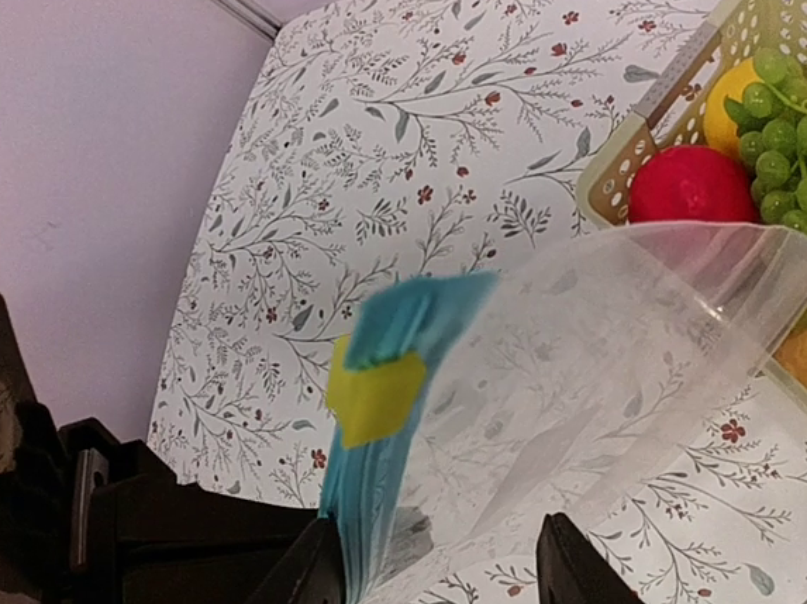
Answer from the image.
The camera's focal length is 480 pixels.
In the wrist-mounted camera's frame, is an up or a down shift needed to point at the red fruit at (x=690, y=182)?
In the picture, up.
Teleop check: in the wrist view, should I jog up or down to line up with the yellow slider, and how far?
Just 5 centimeters up.
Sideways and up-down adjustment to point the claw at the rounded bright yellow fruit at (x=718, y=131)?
I'd say 16 centimeters to the right and 7 centimeters up.
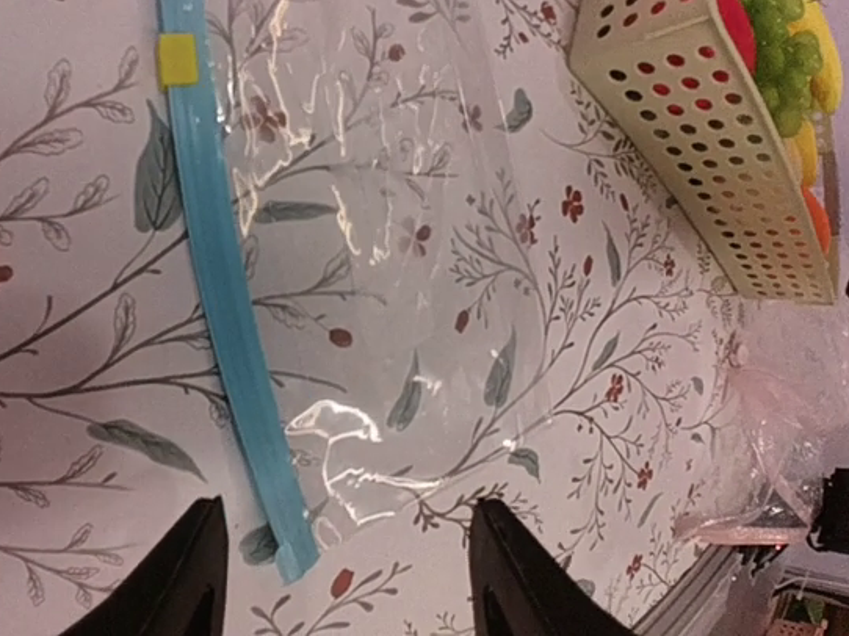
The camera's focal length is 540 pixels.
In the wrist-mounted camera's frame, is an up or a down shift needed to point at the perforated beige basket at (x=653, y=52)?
In the picture, up.
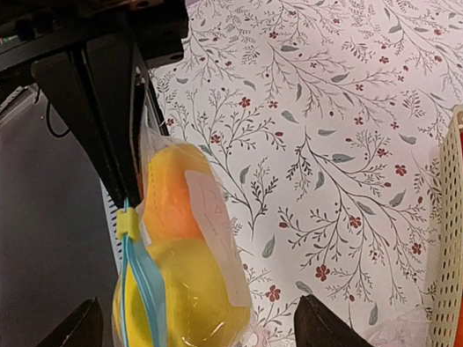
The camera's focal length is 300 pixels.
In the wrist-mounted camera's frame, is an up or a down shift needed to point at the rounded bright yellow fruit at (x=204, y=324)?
In the picture, down.
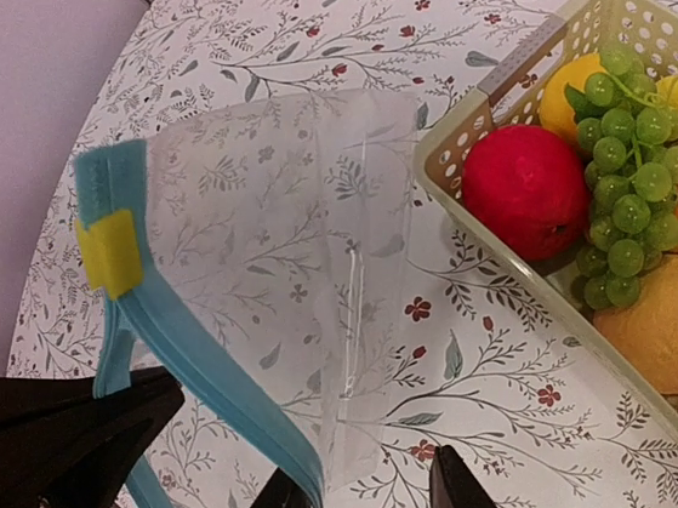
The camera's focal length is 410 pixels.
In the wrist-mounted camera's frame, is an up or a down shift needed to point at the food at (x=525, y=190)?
In the picture, up.
